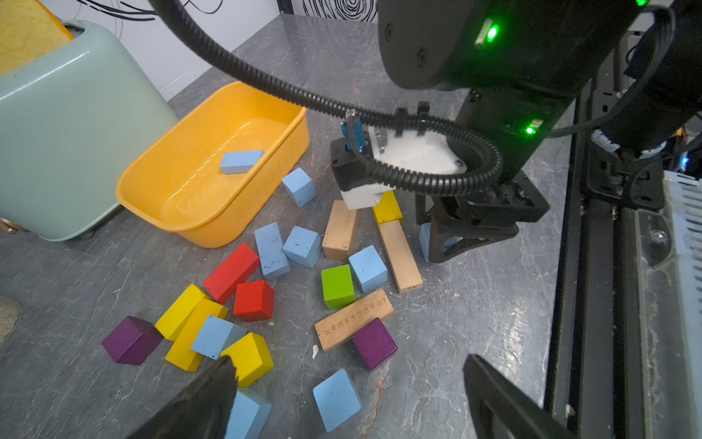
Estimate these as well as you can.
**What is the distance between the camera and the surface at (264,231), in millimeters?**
About 298 mm.

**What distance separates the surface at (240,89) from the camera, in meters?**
About 0.389 m.

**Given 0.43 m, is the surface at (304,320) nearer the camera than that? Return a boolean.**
True

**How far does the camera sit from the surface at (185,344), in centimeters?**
About 24.1 cm.

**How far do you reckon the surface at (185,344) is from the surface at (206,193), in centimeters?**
About 19.5 cm.

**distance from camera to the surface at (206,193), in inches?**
About 14.0 in.

